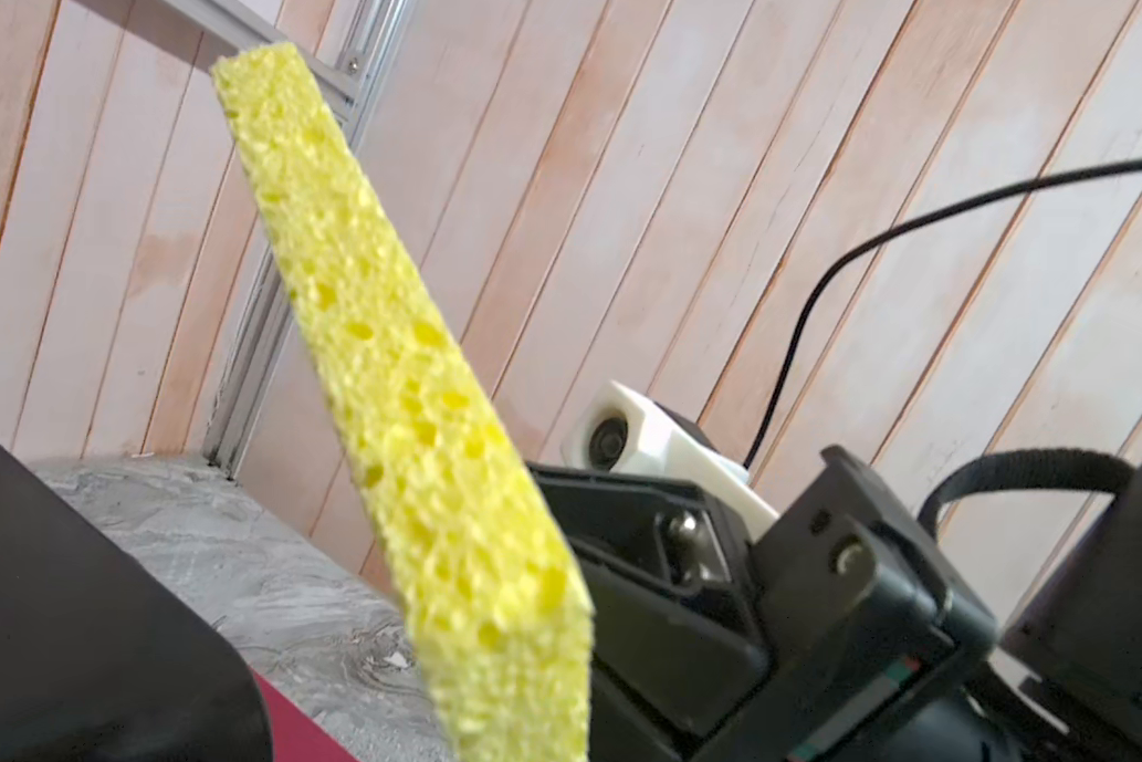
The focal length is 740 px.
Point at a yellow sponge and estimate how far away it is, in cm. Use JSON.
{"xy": [477, 553], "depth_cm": 7.3}
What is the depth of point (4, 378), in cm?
59.0
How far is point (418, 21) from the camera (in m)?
0.726
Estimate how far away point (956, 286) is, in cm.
57.9
